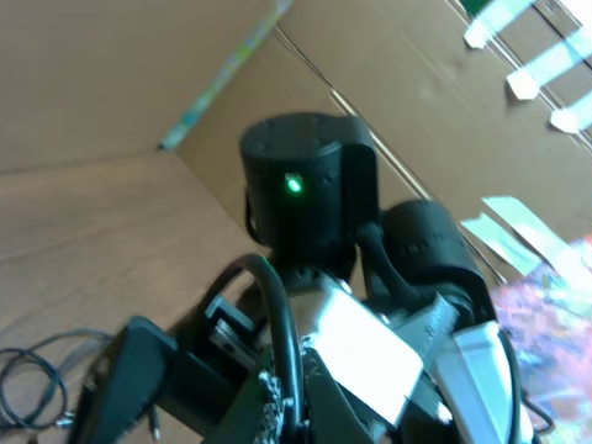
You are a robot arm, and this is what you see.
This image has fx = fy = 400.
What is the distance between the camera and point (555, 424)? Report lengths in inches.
Somewhere near 38.0 in.
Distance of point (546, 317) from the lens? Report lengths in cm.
It's about 91.3 cm away.
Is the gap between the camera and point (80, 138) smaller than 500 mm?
nope
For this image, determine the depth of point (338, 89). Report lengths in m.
Looks like 0.942 m.
